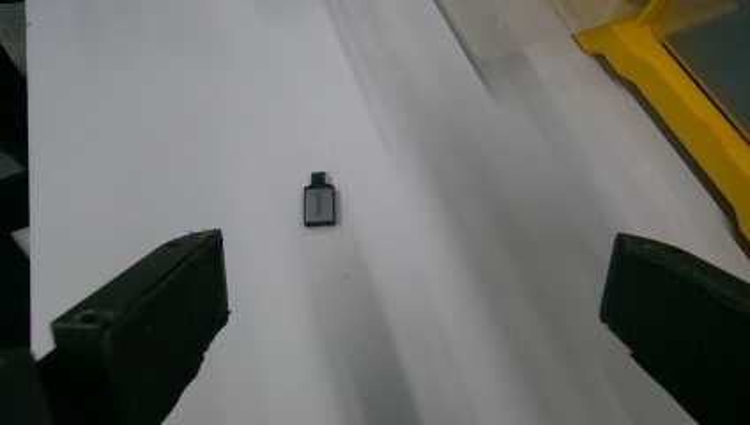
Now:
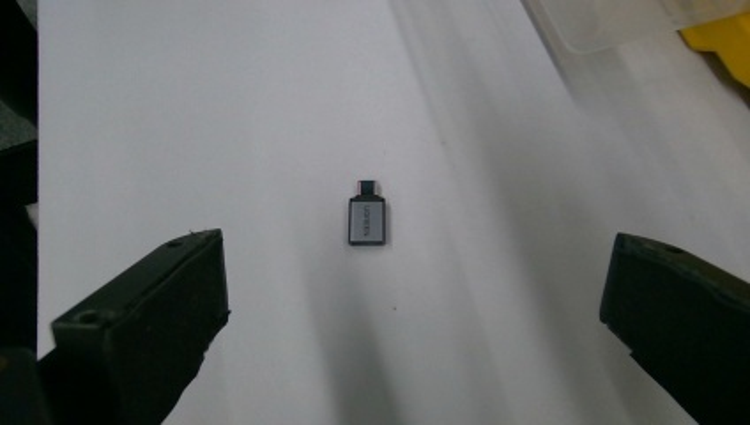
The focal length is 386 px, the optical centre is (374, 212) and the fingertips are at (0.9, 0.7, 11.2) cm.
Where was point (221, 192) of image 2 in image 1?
[195, 191]
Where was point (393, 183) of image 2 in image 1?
[341, 173]
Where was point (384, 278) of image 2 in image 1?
[336, 254]
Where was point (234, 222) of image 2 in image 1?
[206, 216]
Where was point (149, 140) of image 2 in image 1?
[129, 150]
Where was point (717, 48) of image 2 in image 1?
[603, 51]
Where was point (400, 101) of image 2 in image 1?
[345, 105]
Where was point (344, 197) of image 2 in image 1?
[300, 187]
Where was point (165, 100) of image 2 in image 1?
[142, 113]
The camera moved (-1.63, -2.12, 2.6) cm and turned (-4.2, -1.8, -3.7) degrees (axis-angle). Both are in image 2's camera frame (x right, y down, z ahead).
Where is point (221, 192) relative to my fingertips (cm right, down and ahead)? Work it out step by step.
Same point in image 1: (195, 191)
Lens distortion: small
Corrected for the turn = (195, 191) rotated by (4.2, 1.8, 3.7) degrees = (211, 152)
Disparity in y = 152 − 192 = -40 px
Pixels from centre = 152 − 212 = -60 px
Depth = (focal length × move down − pixels from centre × move ahead) ÷ disparity = (386 × (-2.12) − (-60) × 2.6) ÷ (-40) = (-818.32 − (-156)) ÷ (-40) = -662.32 ÷ (-40) = 16.6 cm
Right of the camera = (x − centre x) × depth ÷ focal length = (221 − 374) × 16.6 ÷ 386 = -6.6 cm
Down from the camera = (y − centre y) × depth ÷ focal length = (192 − 212) × 16.6 ÷ 386 = -0.9 cm
From the fingertips = (right, down, depth) − fingertips = (-6.6, -0.9, 16.6) − (0.9, 0.7, 11.2) = (-7.5, -1.6, 5.4) cm
Between the fingers? no
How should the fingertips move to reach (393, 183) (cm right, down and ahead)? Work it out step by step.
Same point in image 1: (341, 173)
Lens distortion: small
Corrected for the turn = (341, 173) rotated by (4.2, 1.8, 3.7) degrees = (356, 143)
Disparity in y = 143 − 183 = -40 px
Pixels from centre = 143 − 212 = -69 px
Depth = (focal length × move down − pixels from centre × move ahead) ÷ disparity = (386 × (-2.12) − (-69) × 2.6) ÷ (-40) = (-818.32 − (-179.4)) ÷ (-40) = -638.92 ÷ (-40) = 16.0 cm
Right of the camera = (x − centre x) × depth ÷ focal length = (393 − 374) × 16.0 ÷ 386 = 0.8 cm
Down from the camera = (y − centre y) × depth ÷ focal length = (183 − 212) × 16.0 ÷ 386 = -1.2 cm
From the fingertips = (right, down, depth) − fingertips = (0.8, -1.2, 16.0) − (0.9, 0.7, 11.2) = (-0.1, -1.9, 4.8) cm
Between the fingers? no
